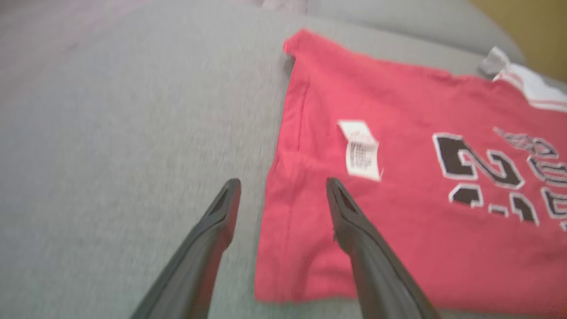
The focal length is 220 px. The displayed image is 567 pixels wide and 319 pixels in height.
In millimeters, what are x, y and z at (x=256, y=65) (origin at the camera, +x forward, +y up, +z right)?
(223, 107, -27)

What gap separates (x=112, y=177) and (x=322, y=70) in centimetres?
20.4

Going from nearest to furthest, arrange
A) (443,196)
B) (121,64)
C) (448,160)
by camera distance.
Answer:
(443,196)
(448,160)
(121,64)

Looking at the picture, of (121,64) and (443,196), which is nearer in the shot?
(443,196)

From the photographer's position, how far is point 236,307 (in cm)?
11.9

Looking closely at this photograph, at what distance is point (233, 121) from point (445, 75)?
24.9 cm

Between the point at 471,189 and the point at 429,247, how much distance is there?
0.075m

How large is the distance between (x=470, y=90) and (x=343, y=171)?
0.695 feet

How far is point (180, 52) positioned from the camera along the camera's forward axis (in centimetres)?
22.6

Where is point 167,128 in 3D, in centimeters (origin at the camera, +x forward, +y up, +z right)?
(16.7, 3.1, -9.0)

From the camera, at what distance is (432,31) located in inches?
19.39

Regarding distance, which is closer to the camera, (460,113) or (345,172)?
(345,172)

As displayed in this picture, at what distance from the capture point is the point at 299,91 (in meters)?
0.189

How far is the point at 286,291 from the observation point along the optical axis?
0.373 ft

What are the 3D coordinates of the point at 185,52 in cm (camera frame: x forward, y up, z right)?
(22.7, 12.4, -10.4)

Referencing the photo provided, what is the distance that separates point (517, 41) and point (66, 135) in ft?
3.469

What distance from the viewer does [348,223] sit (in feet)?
0.258

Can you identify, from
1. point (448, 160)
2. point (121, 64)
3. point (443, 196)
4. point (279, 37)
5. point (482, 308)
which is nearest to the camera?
point (482, 308)

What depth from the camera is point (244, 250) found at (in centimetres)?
13.2

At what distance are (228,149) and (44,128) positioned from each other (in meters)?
0.144

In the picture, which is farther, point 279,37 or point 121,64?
point 279,37

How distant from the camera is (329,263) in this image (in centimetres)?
12.0

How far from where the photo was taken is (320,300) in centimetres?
12.7
